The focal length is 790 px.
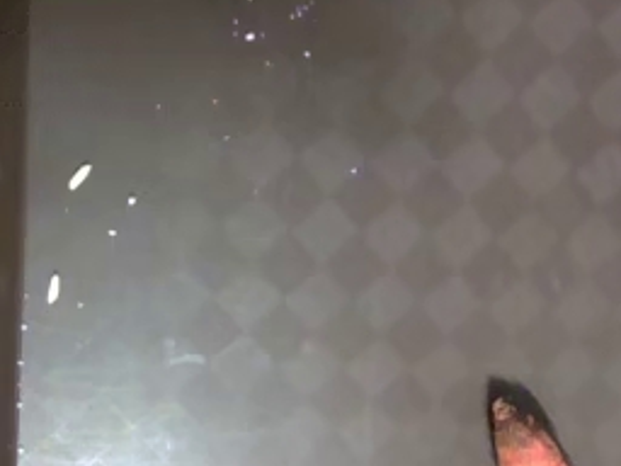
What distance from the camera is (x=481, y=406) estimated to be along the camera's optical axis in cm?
22.3

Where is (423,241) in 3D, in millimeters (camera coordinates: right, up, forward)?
(27, -2, 210)

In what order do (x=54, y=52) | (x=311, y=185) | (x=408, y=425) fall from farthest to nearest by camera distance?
(x=408, y=425) > (x=311, y=185) > (x=54, y=52)

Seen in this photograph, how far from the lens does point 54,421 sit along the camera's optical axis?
18.9 centimetres

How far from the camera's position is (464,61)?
204mm

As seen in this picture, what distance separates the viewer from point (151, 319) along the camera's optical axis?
0.192 metres

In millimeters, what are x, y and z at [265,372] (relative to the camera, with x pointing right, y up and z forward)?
(-12, -36, 203)

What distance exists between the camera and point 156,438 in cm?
19.8

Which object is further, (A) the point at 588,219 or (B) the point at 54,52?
(A) the point at 588,219

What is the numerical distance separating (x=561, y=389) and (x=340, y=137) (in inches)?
3.67

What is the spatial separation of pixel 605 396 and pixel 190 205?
4.97 inches

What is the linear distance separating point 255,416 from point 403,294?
0.161 ft

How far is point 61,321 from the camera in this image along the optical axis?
0.608 ft

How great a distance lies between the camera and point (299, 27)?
19.0cm

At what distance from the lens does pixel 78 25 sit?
175mm

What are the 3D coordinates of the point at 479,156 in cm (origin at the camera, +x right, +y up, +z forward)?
(4.0, 1.9, 21.0)

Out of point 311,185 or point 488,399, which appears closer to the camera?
point 311,185

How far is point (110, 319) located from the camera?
0.619 feet

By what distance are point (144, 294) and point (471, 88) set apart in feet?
0.310

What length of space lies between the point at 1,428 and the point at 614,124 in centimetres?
17.2

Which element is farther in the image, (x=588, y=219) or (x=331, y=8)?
(x=588, y=219)

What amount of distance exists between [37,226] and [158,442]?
6.4 cm

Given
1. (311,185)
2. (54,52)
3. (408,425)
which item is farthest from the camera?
(408,425)
